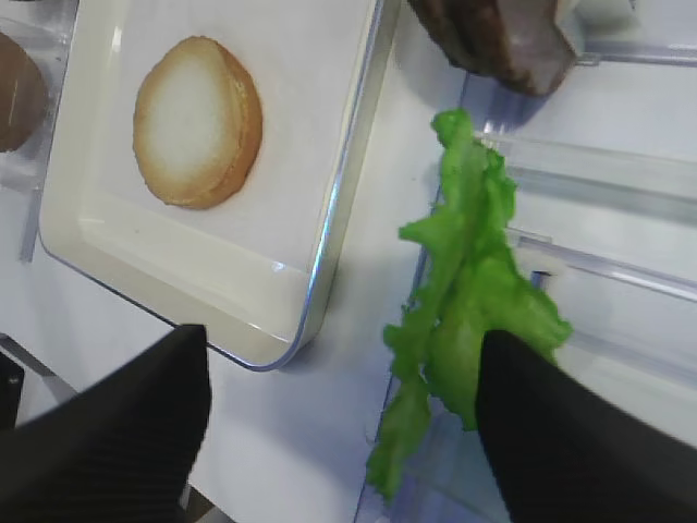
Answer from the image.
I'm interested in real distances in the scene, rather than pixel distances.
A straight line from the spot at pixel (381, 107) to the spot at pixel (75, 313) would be 28.6 centimeters long.
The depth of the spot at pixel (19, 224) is 45.4 centimeters.
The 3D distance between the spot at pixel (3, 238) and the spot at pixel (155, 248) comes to 21.9 centimeters.
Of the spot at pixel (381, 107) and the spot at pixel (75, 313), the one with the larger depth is the spot at pixel (75, 313).
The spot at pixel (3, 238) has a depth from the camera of 46.9 centimeters.
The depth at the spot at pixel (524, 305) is 11.6 centimeters.
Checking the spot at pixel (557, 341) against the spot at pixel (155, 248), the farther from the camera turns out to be the spot at pixel (155, 248).
